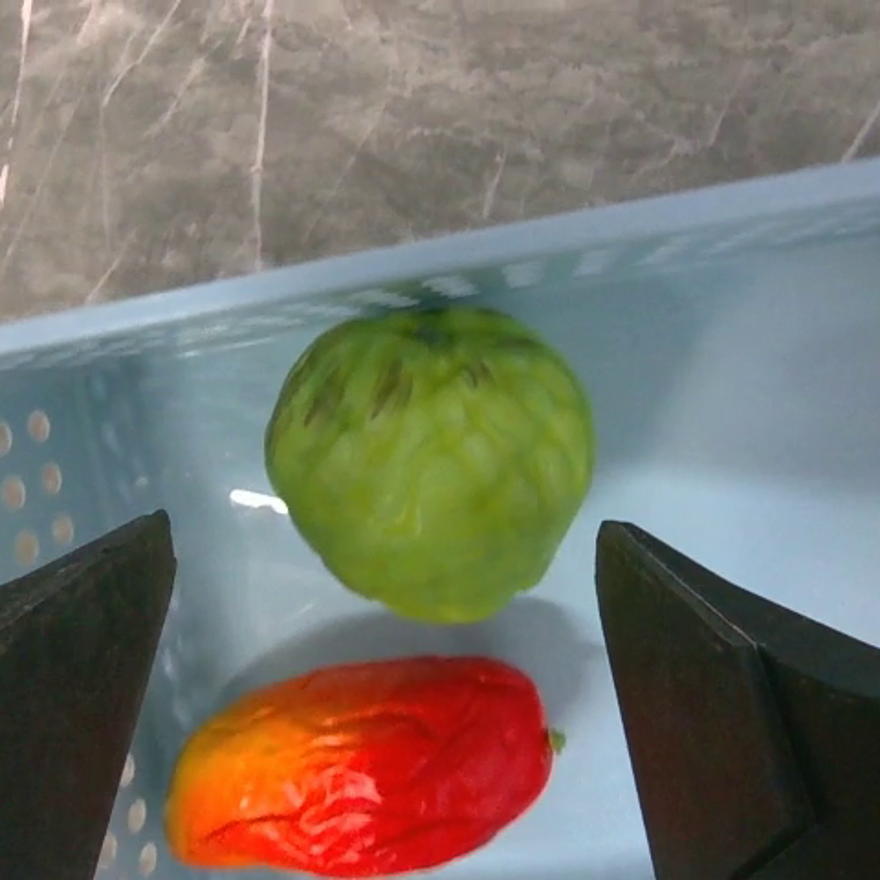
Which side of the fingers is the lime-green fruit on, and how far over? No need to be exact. It's 9 mm right.
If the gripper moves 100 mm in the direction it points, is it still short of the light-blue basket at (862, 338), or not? Nope.
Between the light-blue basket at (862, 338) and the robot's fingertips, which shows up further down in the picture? The robot's fingertips are further down in the picture.
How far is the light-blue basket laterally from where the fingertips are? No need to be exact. Maybe 120 mm right.
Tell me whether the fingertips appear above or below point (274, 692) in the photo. In the photo, the fingertips are above point (274, 692).
